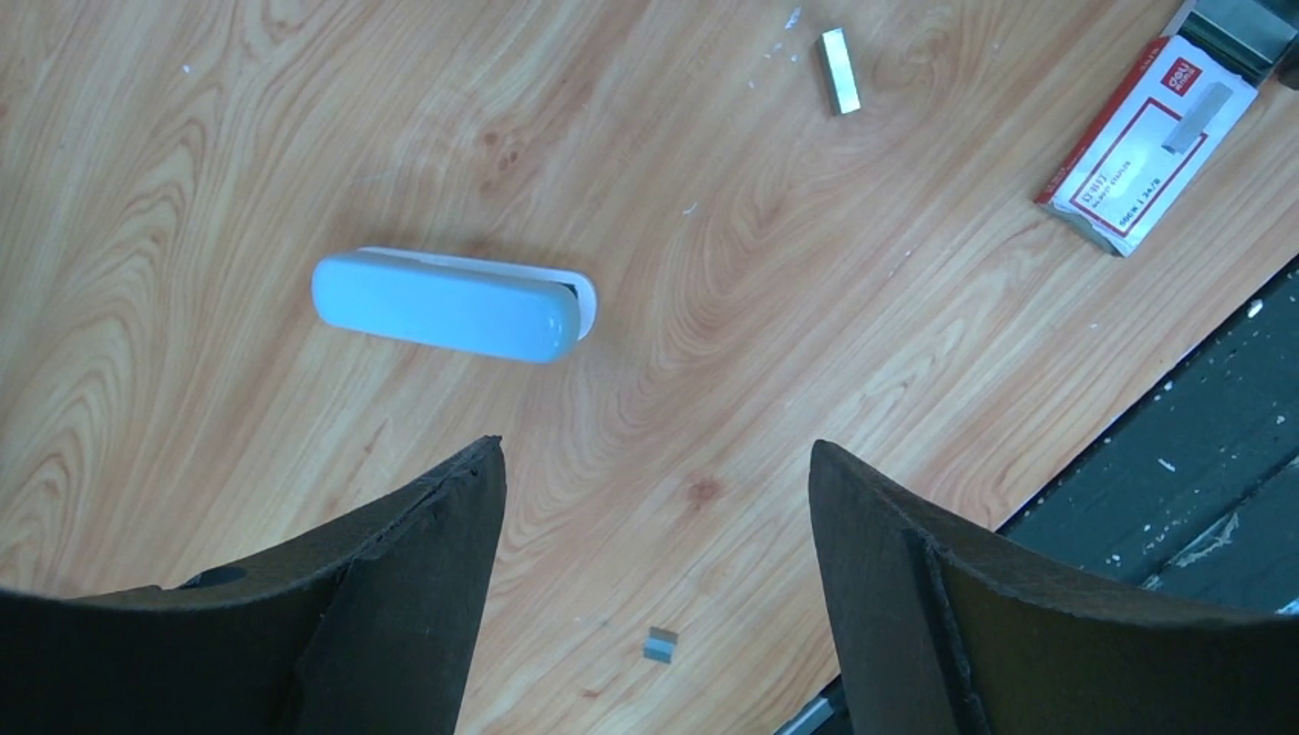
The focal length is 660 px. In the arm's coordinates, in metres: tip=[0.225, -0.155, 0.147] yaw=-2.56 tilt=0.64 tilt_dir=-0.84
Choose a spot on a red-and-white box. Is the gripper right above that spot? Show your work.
Red-and-white box: pixel (1175, 107)
Going straight down, the gripper lands at: (690, 331)
Offset right in the image: about 0.171 m
Offset up in the image: about 0.091 m
Image right, in the arm's axes = (cos(yaw), sin(yaw)) = (cos(-2.56), sin(-2.56)) = (-0.836, -0.549)
Image up, in the arm's axes = (-sin(yaw), cos(yaw)) = (0.549, -0.836)
Move = offset right * image right + offset up * image up = 0.171 * (-0.836, -0.549) + 0.091 * (0.549, -0.836) = (-0.093, -0.170) m
New position = tip + move = (0.225, -0.155) + (-0.093, -0.170) = (0.132, -0.325) m
Length of the move = sqrt((-0.093)^2 + (-0.170)^2) = 0.194 m
Lined up (within 0.02 m)? 0.194 >= 0.02, so no
